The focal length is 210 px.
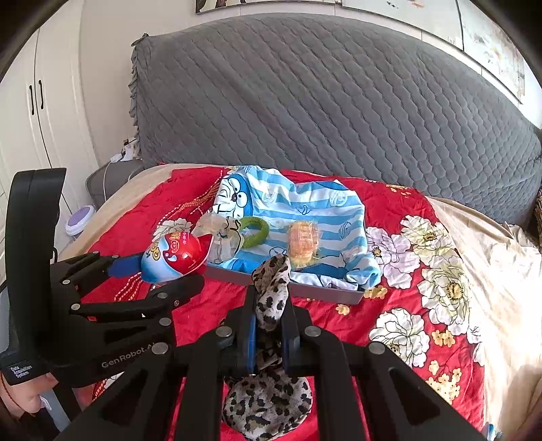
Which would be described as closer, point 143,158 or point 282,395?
point 282,395

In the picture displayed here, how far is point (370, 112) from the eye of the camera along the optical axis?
0.506m

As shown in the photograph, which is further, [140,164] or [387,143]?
[140,164]

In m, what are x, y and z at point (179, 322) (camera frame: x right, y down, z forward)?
(-0.140, 0.133, 0.282)

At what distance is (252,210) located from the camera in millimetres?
468

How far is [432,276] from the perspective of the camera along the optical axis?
29.7 cm

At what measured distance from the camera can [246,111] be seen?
0.583m

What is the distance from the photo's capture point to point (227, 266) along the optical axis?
1.039 feet

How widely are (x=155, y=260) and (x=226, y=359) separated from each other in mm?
117

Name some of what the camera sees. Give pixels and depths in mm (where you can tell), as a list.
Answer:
- grey quilted headboard (305, 102): 536 mm
- white wardrobe (34, 102)
- red floral bedspread (407, 271): 317 mm
- small purple-lidded pot (79, 218)
- leopard-print scrunchie (271, 291): 97 mm

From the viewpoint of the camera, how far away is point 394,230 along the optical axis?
0.395 meters

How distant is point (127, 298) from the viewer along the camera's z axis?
0.297 m

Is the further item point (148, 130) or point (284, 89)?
point (148, 130)

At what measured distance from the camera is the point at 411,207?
44.3cm

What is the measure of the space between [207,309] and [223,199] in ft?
0.712

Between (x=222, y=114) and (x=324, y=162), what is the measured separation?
378 millimetres

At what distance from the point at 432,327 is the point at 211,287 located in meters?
0.373

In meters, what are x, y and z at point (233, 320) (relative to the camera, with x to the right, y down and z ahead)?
(-0.015, 0.035, 0.082)
